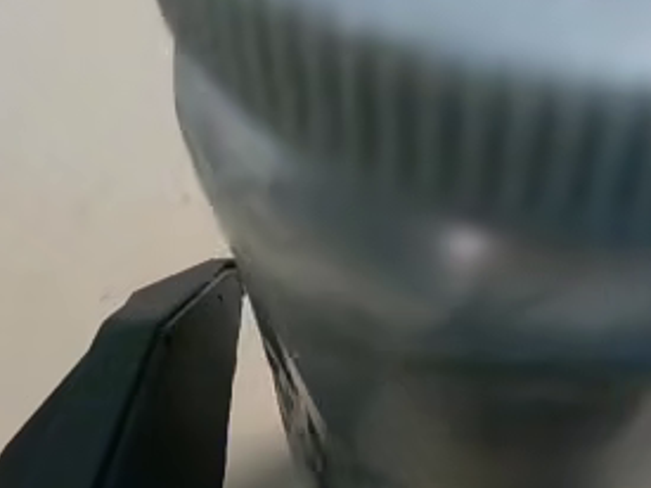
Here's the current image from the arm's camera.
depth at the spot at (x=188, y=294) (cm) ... 10.5
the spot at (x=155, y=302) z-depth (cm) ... 10.3
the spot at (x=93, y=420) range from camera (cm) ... 8.8
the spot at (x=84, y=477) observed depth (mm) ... 82
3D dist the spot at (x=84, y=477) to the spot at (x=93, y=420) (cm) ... 0.7
